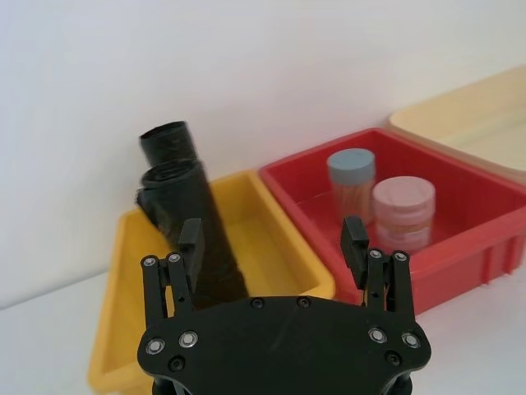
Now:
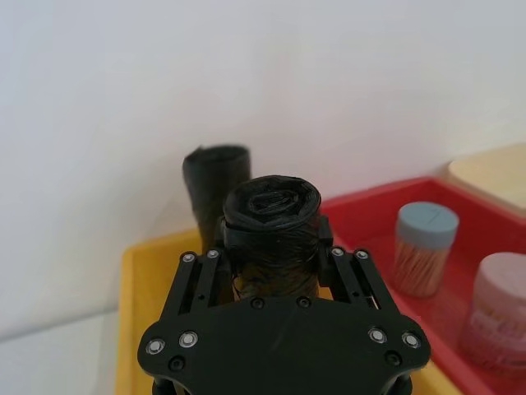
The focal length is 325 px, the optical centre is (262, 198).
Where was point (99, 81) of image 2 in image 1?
[73, 89]
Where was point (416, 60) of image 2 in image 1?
[335, 28]
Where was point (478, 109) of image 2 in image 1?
[411, 61]
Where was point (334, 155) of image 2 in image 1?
[276, 120]
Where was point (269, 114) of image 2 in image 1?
[210, 94]
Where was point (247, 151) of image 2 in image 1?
[183, 123]
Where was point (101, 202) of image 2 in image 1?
[94, 180]
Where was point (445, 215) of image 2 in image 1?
[366, 154]
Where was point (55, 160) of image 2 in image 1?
[54, 152]
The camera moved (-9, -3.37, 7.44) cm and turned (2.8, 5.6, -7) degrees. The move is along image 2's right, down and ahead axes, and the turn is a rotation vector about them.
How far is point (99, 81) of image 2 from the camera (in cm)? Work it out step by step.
In image 1: (73, 89)
Lens distortion: small
Corrected for the turn = (73, 89) rotated by (-2.8, -5.6, 7) degrees = (47, 75)
Disparity in x = 47 − 99 = -52 px
Pixels from centre = 47 − 262 = -215 px
Depth = (focal length × move right − pixels from centre × move ahead) / disparity = (325 × (-9) − (-215) × 7.44) / (-52) = (-2925 − (-1599.6)) / (-52) = -1325.4 / (-52) = 25.5 cm
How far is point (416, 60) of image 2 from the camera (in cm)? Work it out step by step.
In image 1: (335, 28)
Lens distortion: small
Corrected for the turn = (335, 28) rotated by (-2.8, -5.6, 7) degrees = (319, 59)
Disparity in x = 319 − 416 = -97 px
Pixels from centre = 319 − 262 = 57 px
Depth = (focal length × move right − pixels from centre × move ahead) / disparity = (325 × (-9) − 57 × 7.44) / (-97) = (-2925 − 424.08) / (-97) = -3349.08 / (-97) = 34.5 cm
